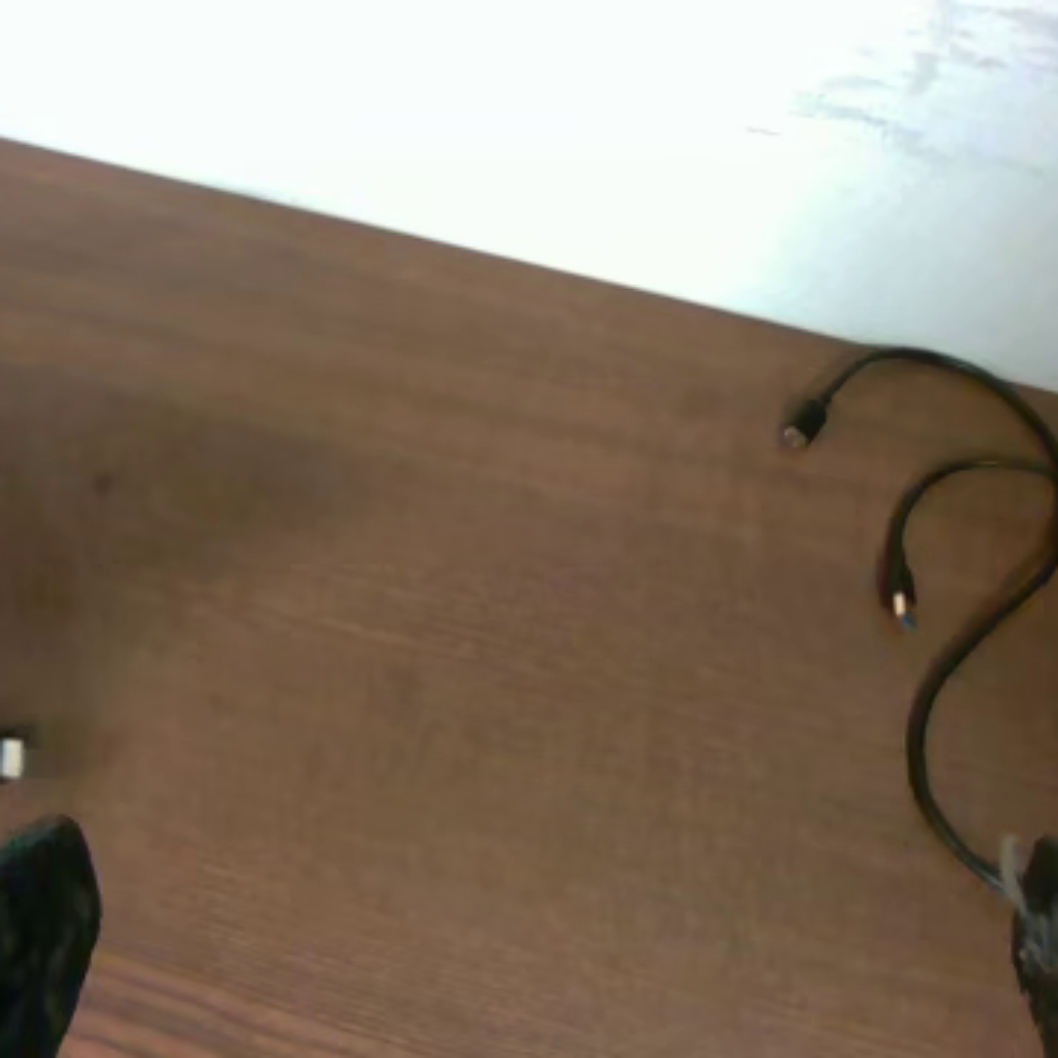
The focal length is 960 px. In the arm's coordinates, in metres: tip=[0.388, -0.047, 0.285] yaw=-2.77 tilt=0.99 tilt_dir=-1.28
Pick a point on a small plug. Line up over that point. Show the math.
Small plug: at (803, 424)
Going straight down, the gripper lands at: (462, 1051)
Gap right in the image ~ 0.159 m
Gap up in the image ~ 0.293 m
Image right, in the arm's axes = (cos(yaw), sin(yaw)) = (cos(-2.77), sin(-2.77)) = (-0.932, -0.363)
Image up, in the arm's axes = (-sin(yaw), cos(yaw)) = (0.363, -0.932)
Move = gap right * image right + gap up * image up = 0.159 * (-0.932, -0.363) + 0.293 * (0.363, -0.932) = (-0.042, -0.331) m
Target = tip + move = (0.388, -0.047) + (-0.042, -0.331) = (0.346, -0.378) m
Length of the move = sqrt((-0.042)**2 + (-0.331)**2) = 0.334 m
Lined up already (within 0.02 m)? 0.334 >= 0.02, so no
